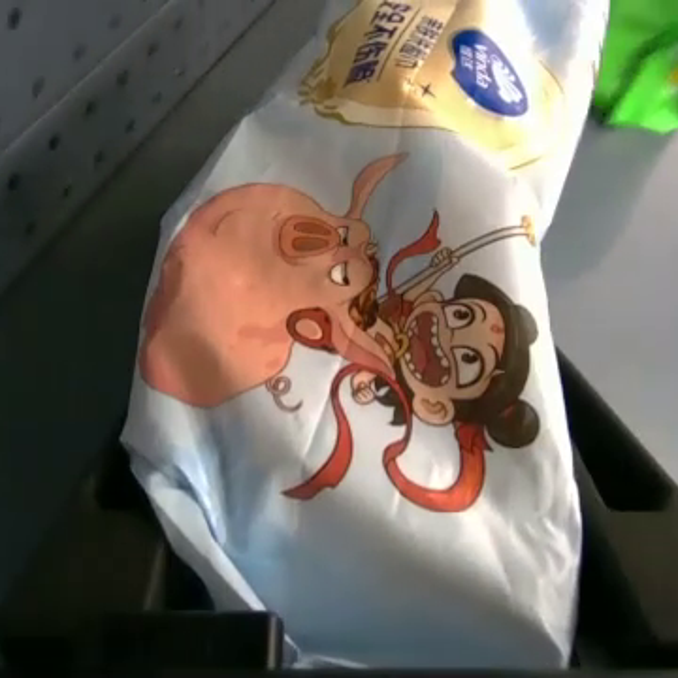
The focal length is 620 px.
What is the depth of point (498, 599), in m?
0.082
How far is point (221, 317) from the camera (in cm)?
10.7
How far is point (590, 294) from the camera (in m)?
0.260
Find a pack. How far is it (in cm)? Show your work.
Location: (387, 358)
Edges: (144, 317), (550, 338)
Size in pixels = √((550 - 144)² + (338 - 317)²) = 407 px
True size ≈ 6.8 cm
Distance = focal length · true size / size in pixels = 620 · 6.8 / 407 = 10.4 cm
